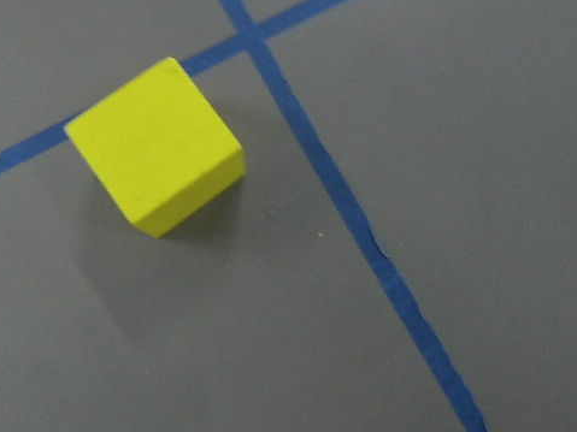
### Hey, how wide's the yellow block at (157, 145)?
roughly 5.1 centimeters

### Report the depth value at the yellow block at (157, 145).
The depth is 21.6 centimeters.

